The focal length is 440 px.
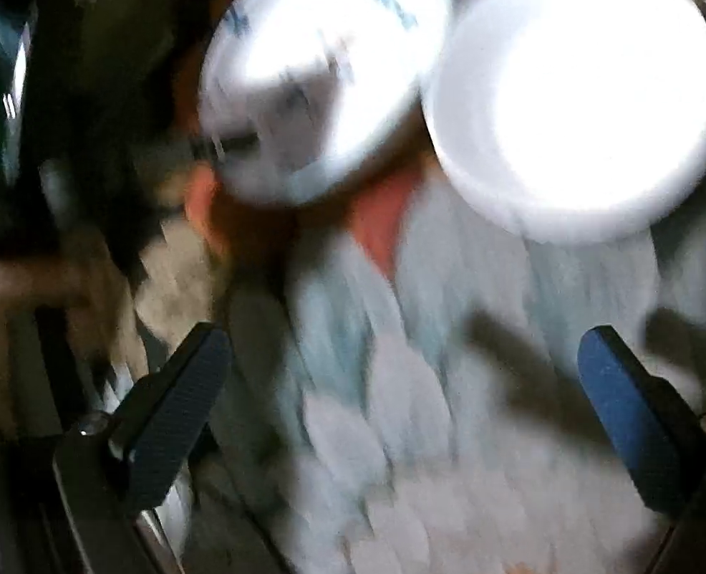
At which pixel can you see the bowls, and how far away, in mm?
(577, 88), 155 mm

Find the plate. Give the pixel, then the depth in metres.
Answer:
(327, 51), 0.254 metres

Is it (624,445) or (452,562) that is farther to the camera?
(452,562)

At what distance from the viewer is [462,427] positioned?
0.623 ft

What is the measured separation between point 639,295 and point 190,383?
16.0 cm

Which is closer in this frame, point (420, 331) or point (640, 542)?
point (640, 542)

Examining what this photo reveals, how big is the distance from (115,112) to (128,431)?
50.6 cm

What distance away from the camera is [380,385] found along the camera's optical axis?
21.7cm

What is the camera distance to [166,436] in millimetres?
86

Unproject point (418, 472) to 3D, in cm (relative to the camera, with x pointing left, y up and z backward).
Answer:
(-2.9, -9.1, -20.0)

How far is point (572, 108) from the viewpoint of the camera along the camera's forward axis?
15.7 centimetres

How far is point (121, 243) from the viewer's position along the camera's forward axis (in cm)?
41.4

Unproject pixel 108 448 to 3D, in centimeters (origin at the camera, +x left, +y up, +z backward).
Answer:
(4.8, -3.3, -7.3)

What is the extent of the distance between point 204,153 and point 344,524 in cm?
20.5

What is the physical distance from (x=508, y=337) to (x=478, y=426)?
0.141 feet

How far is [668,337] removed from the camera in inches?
5.51

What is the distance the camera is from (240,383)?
0.919 ft

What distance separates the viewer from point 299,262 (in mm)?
258

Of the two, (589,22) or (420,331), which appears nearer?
(589,22)
